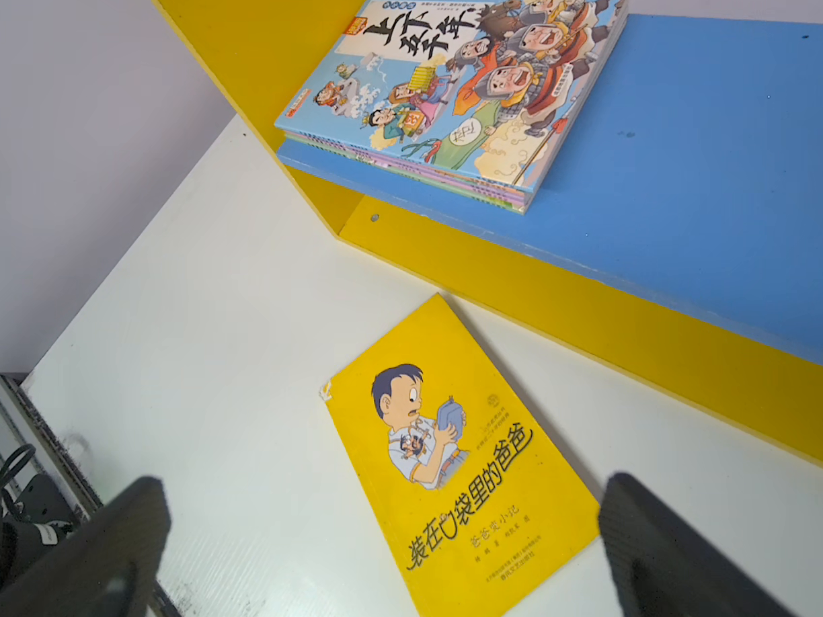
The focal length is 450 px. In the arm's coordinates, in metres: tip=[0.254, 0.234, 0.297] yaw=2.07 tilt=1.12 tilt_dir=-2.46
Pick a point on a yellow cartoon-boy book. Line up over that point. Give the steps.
Yellow cartoon-boy book: pixel (458, 478)
Where the gripper would land: (521, 570)
Error right in the picture ≈ -0.038 m
Error up in the picture ≈ 0.056 m
Picture right, in the arm's axes = (cos(yaw), sin(yaw)) = (cos(2.07), sin(2.07)) = (-0.479, 0.878)
Picture up, in the arm's axes = (-sin(yaw), cos(yaw)) = (-0.878, -0.479)
Move = error right × picture right + error up × picture up = -0.038 × (-0.479, 0.878) + 0.056 × (-0.878, -0.479) = (-0.031, -0.060) m
New position = tip + move = (0.254, 0.234) + (-0.031, -0.060) = (0.223, 0.174) m
Length of the move = √((-0.031)² + (-0.060)²) = 0.068 m
Lined up already (within 0.02 m)? 0.068 ≥ 0.02, so no
